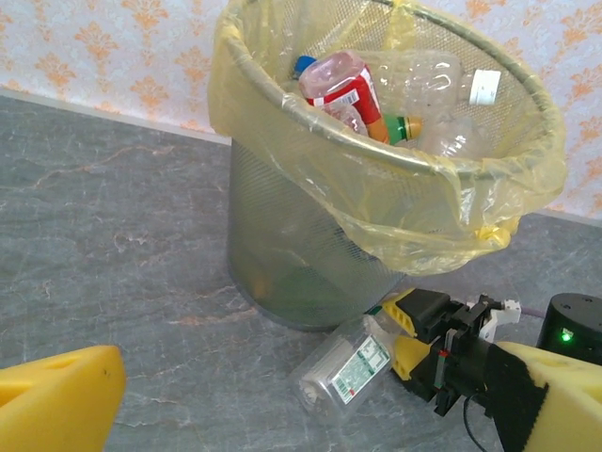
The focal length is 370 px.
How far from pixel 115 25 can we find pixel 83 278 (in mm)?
356

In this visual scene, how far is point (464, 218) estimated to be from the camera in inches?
8.53

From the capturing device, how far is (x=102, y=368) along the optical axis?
87 millimetres

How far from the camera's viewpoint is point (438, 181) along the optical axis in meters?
0.206

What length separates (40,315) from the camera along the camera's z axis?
0.373 meters

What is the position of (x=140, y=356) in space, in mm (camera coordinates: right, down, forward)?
(-157, 131, 371)

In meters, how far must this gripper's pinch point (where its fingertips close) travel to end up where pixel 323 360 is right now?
0.277

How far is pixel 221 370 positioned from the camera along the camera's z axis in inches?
15.00

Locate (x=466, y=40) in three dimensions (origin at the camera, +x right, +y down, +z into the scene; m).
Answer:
(0.166, -0.182, 0.359)

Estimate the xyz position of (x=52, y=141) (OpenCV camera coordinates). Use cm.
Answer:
(-34.9, -12.2, 52.4)

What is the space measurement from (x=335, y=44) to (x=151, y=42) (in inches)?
11.71

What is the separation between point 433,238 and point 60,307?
0.372m

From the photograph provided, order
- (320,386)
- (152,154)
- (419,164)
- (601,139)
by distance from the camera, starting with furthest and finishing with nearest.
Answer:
(601,139) → (152,154) → (320,386) → (419,164)

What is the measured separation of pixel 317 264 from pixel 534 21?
454 mm

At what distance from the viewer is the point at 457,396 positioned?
0.370m

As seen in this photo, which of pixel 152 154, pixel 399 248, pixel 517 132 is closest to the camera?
pixel 399 248

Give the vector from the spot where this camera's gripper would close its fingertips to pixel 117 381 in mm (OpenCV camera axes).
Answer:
(-47, 5, 0)

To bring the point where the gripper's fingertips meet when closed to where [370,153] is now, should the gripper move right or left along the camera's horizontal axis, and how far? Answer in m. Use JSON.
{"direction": "right", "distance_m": 0.039}

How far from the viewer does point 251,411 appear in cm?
36.3

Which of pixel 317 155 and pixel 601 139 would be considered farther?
pixel 601 139

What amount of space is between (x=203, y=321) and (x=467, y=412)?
1.022 ft

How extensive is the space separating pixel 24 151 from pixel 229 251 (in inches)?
12.87

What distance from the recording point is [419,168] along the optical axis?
20.3 cm

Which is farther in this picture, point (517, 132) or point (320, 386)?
point (320, 386)

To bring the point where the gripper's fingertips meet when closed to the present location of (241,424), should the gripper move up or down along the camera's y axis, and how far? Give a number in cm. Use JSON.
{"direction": "down", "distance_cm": 15.5}

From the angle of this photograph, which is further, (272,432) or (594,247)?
(594,247)

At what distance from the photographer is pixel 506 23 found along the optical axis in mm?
488
